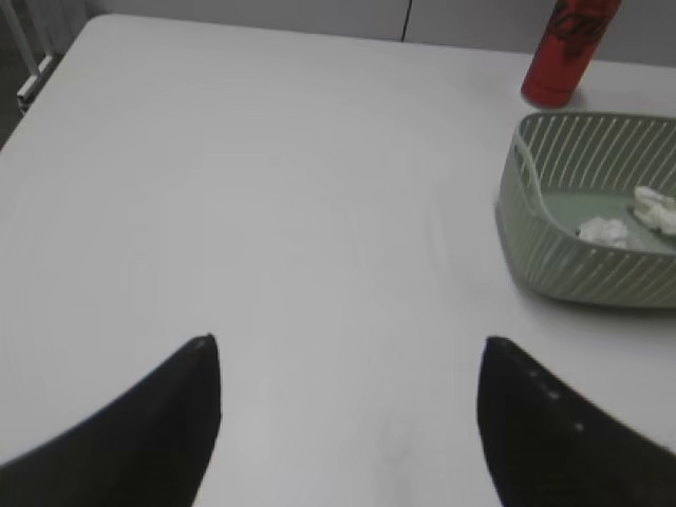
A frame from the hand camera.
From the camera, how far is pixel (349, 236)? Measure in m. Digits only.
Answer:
0.423
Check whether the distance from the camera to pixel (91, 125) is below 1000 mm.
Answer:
Yep
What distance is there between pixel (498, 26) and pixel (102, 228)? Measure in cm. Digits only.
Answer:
55.5
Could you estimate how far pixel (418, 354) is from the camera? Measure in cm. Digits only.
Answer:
35.4
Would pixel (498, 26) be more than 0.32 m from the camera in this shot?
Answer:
Yep
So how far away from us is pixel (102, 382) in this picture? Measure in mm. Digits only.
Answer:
334
